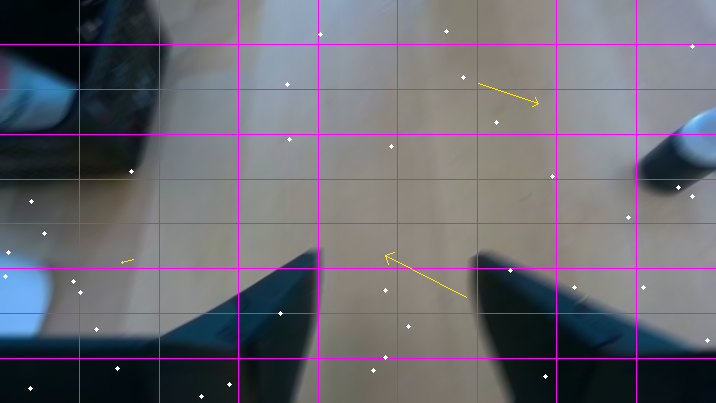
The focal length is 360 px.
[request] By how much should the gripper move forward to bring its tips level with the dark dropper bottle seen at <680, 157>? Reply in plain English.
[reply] In the gripper's forward direction, the gap from the tips to the dark dropper bottle seen at <680, 157> measures 33 millimeters.
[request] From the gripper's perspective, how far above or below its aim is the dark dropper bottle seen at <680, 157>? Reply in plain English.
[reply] In the gripper's frame, the dark dropper bottle seen at <680, 157> sits relative to its pointing line, up or down, at 27 millimeters up.
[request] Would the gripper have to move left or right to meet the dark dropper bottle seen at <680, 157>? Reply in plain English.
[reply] The dark dropper bottle seen at <680, 157> is positioned to the gripper's right.
